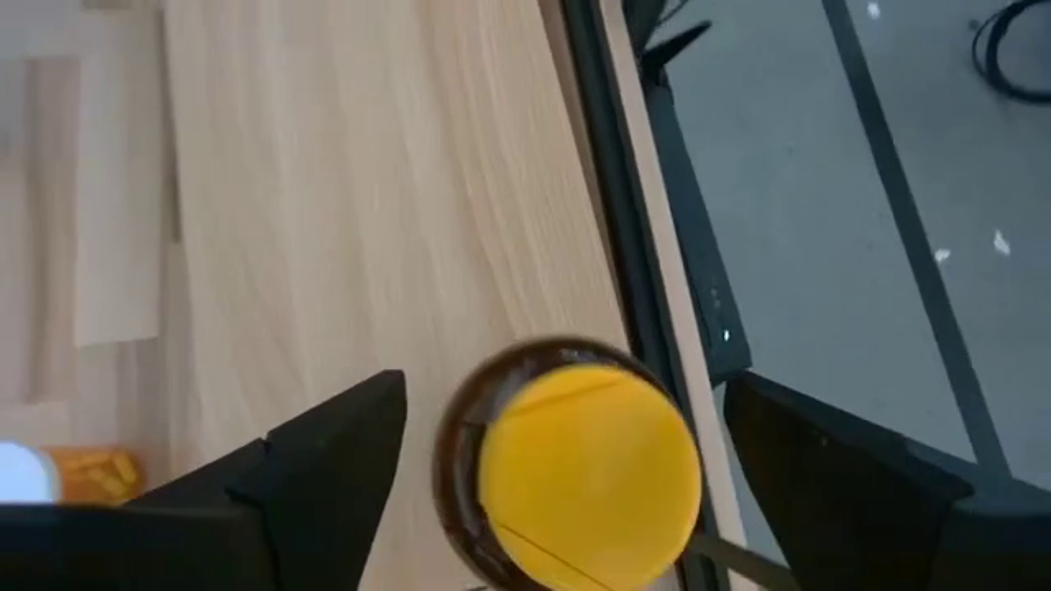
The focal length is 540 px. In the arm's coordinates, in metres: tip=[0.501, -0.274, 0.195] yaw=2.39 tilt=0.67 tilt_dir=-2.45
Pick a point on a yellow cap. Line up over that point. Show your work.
Yellow cap: at (588, 470)
Spot straight below the gripper: (567, 394)
Offset right in the image ~ 0.004 m
Offset up in the image ~ -0.016 m
Image right, in the arm's axes = (cos(yaw), sin(yaw)) = (cos(2.39), sin(2.39)) = (-0.731, 0.683)
Image up, in the arm's axes = (-sin(yaw), cos(yaw)) = (-0.683, -0.731)
Move = offset right * image right + offset up * image up = 0.004 * (-0.731, 0.683) + (-0.016) * (-0.683, -0.731) = (0.008, 0.014) m
Goal = tip + move = (0.501, -0.274) + (0.008, 0.014) = (0.509, -0.260) m
Distance to move = sqrt(0.008**2 + 0.014**2) = 0.016 m
Lined up to begin with (within 0.02 m)? 0.016 < 0.02, so yes
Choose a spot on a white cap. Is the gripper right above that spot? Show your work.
White cap: at (27, 467)
Spot straight below the gripper: (567, 394)
Offset right in the image ~ -0.188 m
Offset up in the image ~ -0.016 m
Image right, in the arm's axes = (cos(yaw), sin(yaw)) = (cos(2.39), sin(2.39)) = (-0.731, 0.683)
Image up, in the arm's axes = (-sin(yaw), cos(yaw)) = (-0.683, -0.731)
Move = offset right * image right + offset up * image up = -0.188 * (-0.731, 0.683) + (-0.016) * (-0.683, -0.731) = (0.148, -0.117) m
Goal = tip + move = (0.501, -0.274) + (0.148, -0.117) = (0.649, -0.391) m
Distance to move = sqrt(0.148**2 + (-0.117)**2) = 0.189 m
Lined up (within 0.02 m)? 0.189 >= 0.02, so no
